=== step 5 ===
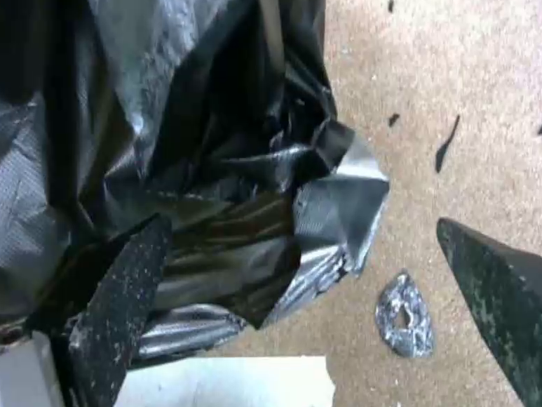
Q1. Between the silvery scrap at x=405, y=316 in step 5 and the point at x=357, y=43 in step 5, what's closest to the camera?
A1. silvery scrap at x=405, y=316 in step 5

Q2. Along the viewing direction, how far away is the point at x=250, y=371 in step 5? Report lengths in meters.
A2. 0.402

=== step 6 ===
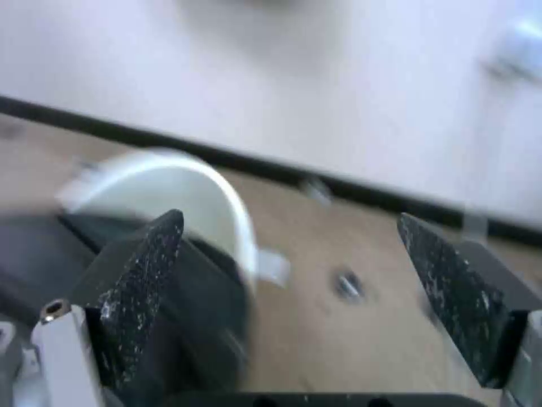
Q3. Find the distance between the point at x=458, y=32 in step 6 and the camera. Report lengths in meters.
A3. 0.379

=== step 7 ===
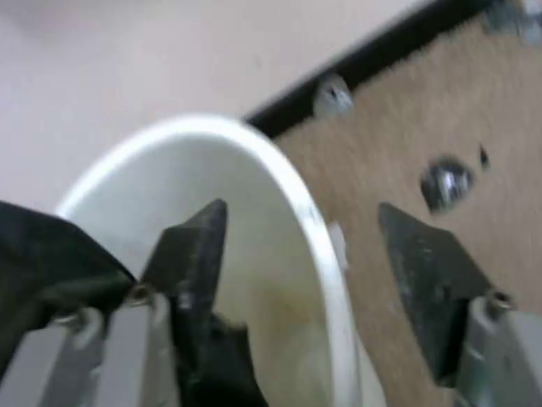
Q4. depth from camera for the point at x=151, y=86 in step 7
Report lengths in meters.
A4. 0.459

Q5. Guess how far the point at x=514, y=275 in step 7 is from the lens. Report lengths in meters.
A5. 0.354

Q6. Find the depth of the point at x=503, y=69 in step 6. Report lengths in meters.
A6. 0.386

